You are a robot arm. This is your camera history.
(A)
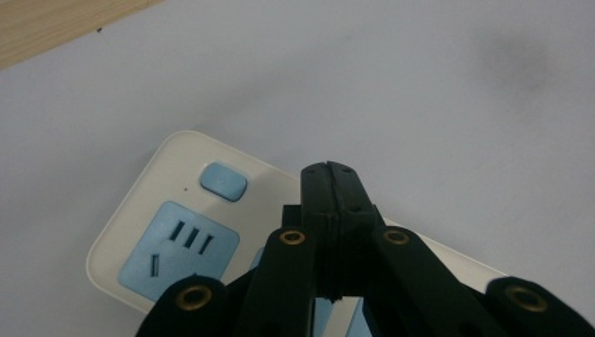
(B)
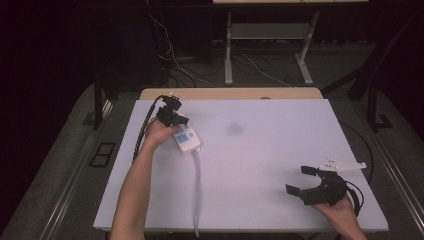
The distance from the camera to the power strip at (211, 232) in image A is 12 cm.
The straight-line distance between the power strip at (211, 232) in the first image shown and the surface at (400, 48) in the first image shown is 16 cm.
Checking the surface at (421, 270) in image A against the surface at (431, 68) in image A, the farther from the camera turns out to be the surface at (431, 68) in image A.
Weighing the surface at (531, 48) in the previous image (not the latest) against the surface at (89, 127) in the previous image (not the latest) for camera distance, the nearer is the surface at (89, 127) in the previous image (not the latest).
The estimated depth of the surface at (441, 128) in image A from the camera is 18 cm.
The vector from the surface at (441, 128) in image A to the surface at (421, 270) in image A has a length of 14 cm.
